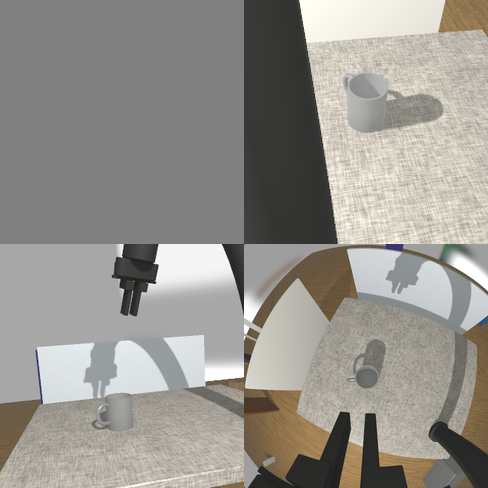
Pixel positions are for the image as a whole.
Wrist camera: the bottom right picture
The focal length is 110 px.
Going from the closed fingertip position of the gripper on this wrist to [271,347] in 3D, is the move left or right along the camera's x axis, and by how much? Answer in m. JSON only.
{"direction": "left", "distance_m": 0.491}

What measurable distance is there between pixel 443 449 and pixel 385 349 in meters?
0.53

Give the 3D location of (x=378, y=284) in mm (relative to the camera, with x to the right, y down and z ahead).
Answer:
(67, -457, 482)

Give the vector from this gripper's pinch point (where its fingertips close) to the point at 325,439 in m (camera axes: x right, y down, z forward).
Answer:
(-0.558, 0.962, 1.087)

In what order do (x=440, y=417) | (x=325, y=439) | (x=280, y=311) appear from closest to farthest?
(x=440, y=417) < (x=280, y=311) < (x=325, y=439)

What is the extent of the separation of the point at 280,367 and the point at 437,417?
2.781ft

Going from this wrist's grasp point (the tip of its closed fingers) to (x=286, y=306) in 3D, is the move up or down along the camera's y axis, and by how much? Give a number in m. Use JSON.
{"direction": "up", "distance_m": 0.372}

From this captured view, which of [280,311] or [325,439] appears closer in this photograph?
[280,311]

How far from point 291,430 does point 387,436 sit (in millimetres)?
1771

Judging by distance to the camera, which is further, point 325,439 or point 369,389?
point 325,439

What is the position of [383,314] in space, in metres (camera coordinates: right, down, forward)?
(0.074, -0.229, 0.436)

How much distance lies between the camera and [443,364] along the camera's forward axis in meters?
0.37

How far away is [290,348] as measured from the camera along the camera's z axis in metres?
0.56

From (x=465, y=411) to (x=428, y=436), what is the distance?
0.715 feet

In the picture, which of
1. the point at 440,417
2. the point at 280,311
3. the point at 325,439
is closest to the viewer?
the point at 440,417

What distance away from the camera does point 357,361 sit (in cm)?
40.7

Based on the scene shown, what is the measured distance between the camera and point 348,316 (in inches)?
17.76

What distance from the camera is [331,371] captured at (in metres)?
0.41

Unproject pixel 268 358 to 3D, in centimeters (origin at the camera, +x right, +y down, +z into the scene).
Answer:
(-52.0, -3.7, 40.9)

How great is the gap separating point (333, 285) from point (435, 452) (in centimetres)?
264.5

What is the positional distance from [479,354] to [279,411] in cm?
363.7

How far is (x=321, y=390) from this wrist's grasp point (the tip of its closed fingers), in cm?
35.1

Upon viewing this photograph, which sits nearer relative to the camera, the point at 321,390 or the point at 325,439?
the point at 321,390

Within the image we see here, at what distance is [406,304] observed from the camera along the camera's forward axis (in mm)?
557

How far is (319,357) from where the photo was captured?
0.43 meters

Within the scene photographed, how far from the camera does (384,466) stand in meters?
1.03

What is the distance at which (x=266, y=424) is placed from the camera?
130.4 cm
